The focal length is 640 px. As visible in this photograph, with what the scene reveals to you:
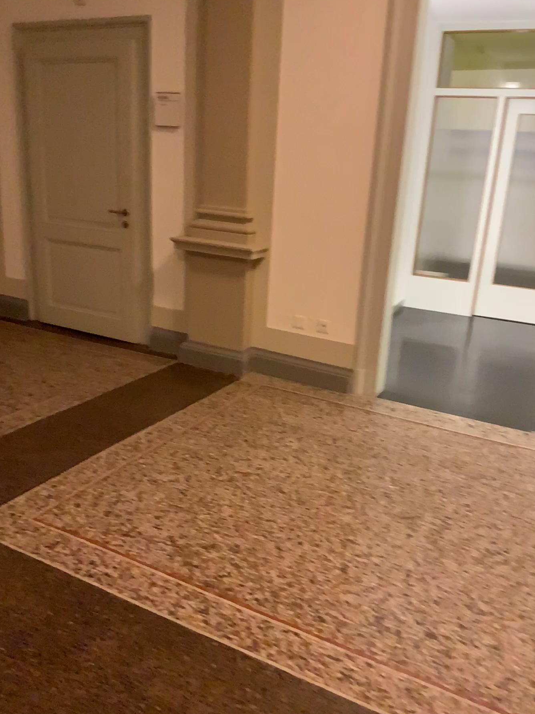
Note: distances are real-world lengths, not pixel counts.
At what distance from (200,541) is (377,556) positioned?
0.69 metres

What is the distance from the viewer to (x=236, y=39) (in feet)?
13.0

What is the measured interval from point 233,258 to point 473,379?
6.13 ft

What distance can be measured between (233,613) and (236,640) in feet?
0.40

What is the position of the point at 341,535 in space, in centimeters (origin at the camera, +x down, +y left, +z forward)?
(72, -30, 259)

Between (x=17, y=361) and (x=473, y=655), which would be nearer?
(x=473, y=655)

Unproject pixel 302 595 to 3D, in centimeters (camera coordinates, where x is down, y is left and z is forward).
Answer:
(83, -12, 221)

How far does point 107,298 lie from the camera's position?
4953 mm

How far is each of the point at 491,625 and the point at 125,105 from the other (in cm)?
395

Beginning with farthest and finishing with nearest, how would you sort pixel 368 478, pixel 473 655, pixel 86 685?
1. pixel 368 478
2. pixel 473 655
3. pixel 86 685

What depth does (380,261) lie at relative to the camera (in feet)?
13.0

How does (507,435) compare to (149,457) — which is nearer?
(149,457)

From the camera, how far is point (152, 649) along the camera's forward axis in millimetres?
1933

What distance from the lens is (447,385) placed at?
4.42 m

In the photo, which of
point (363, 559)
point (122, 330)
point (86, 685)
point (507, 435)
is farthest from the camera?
point (122, 330)

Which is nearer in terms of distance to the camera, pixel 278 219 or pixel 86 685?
pixel 86 685

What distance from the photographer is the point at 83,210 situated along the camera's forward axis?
4.85 meters

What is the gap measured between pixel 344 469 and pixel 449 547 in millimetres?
732

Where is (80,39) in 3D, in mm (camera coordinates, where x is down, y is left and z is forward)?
(-2214, 1304, 4481)

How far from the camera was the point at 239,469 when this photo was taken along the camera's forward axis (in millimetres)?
3088

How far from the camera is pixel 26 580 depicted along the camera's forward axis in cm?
220

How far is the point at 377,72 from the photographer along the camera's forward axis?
364 centimetres

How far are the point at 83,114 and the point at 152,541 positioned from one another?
341 centimetres
